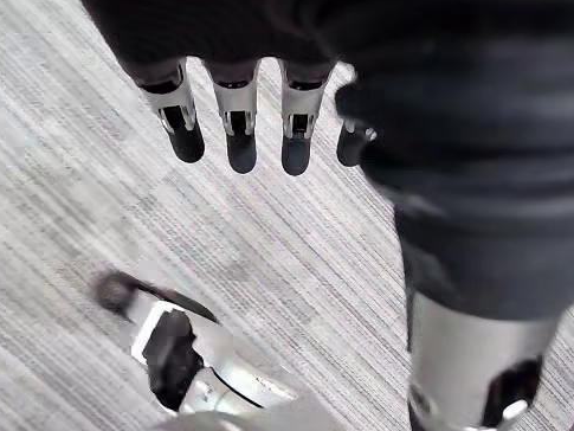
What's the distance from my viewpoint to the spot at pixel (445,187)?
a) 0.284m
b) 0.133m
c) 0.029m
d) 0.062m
d)
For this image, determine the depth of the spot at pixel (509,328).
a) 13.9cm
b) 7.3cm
b)
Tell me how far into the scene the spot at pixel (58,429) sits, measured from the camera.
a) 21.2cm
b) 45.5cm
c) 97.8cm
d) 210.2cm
b)
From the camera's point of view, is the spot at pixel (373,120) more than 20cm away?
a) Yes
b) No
b)
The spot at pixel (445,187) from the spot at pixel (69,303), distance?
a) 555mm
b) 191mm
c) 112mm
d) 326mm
a)
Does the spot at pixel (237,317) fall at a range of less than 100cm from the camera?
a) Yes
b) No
a)
